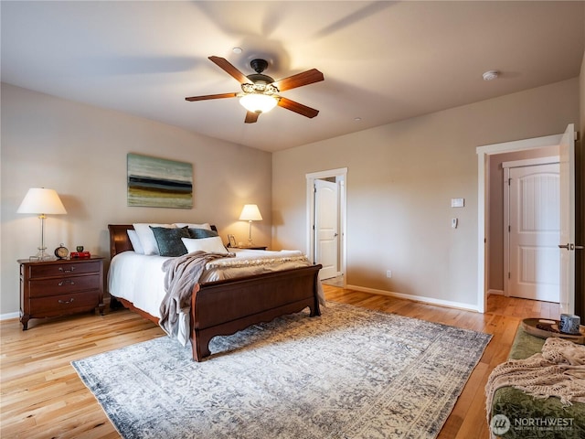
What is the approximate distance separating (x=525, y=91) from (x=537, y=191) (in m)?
1.78

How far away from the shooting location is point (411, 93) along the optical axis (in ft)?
11.5

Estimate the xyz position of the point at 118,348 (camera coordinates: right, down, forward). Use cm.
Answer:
(-157, 117, 262)

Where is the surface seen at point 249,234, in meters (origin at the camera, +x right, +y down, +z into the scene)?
(-0.88, 0.31, 5.88)

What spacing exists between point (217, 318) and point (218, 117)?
296 cm

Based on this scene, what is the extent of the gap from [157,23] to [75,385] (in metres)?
2.74

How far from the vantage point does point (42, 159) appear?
3541 mm

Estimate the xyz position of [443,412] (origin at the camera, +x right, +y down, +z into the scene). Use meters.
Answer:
(0.92, 1.17, 1.76)

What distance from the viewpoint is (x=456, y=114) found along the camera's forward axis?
3.95 metres

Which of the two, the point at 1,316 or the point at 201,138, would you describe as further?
the point at 201,138

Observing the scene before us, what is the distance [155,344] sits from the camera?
2.72m

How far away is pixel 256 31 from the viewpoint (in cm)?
235

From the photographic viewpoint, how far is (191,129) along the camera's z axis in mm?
4832

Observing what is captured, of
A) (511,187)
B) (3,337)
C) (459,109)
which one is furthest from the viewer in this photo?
(511,187)

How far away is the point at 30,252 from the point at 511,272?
266 inches

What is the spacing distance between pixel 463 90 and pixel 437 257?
2.19 meters

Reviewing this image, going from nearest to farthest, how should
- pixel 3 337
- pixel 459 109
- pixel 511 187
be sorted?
pixel 3 337 → pixel 459 109 → pixel 511 187

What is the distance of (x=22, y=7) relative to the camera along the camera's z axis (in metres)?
2.10

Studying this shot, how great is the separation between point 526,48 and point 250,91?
2.51m

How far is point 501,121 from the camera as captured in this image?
11.9 feet

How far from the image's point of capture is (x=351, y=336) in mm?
2932

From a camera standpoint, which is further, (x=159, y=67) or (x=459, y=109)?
(x=459, y=109)
